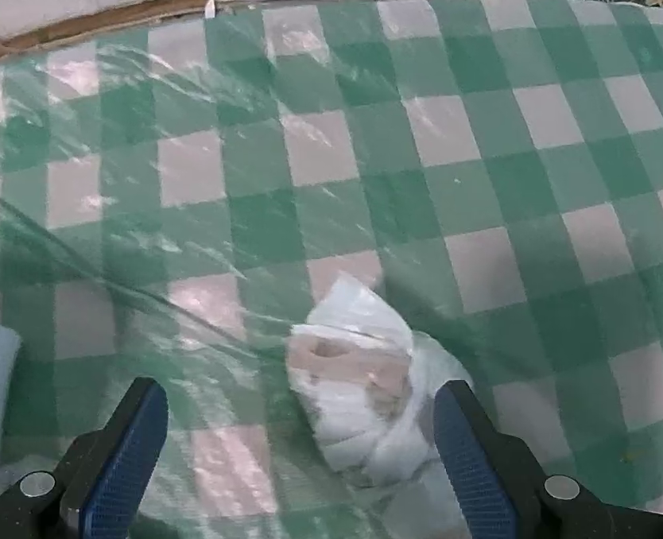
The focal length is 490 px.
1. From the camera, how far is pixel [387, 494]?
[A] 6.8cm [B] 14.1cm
B
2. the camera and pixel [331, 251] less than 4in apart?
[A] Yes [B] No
B
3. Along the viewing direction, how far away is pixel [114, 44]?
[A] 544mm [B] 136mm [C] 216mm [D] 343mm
C
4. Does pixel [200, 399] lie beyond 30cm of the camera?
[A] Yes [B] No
B
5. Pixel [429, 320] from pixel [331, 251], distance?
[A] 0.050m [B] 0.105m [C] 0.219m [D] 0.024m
A
